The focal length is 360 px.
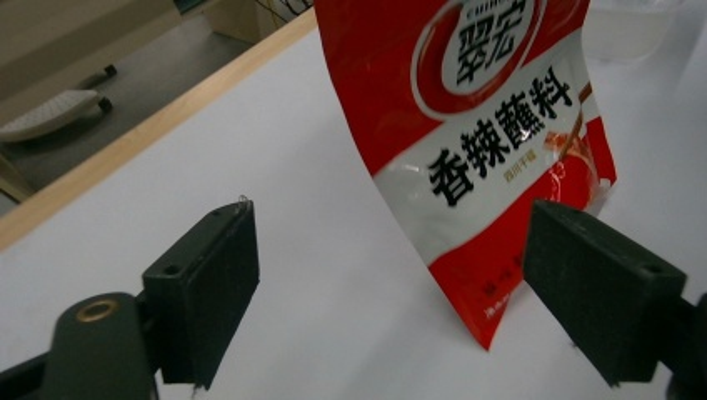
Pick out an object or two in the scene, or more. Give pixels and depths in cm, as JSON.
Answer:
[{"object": "red seasoning packet", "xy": [491, 159], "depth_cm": 19.3}]

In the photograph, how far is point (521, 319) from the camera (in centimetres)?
21.5

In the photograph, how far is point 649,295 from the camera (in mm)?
63

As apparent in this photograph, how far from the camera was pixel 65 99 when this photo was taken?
1.522 m

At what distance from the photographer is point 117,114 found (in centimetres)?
158.3

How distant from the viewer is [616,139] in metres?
0.283

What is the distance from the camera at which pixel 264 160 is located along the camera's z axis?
0.340 metres

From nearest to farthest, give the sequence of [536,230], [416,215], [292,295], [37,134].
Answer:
[536,230] < [416,215] < [292,295] < [37,134]

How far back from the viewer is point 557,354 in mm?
200

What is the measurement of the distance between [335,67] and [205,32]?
2159 millimetres

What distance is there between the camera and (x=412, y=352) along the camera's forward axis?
0.214 meters

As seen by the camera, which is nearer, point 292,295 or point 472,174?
point 472,174

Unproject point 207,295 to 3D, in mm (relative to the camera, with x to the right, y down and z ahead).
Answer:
(-29, 19, 71)

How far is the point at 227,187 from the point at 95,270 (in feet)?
0.405

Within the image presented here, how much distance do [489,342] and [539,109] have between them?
0.136 m

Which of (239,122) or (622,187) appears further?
(239,122)

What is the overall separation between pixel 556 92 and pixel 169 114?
1.412 ft

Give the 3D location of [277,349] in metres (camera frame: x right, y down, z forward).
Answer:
(-0.049, 0.095, 0.229)
